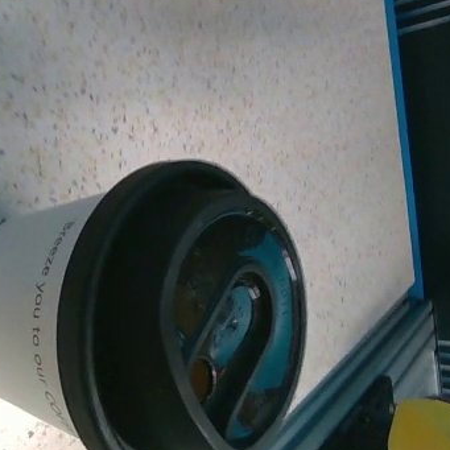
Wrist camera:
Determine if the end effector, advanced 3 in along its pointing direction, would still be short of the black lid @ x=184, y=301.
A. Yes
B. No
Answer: B.
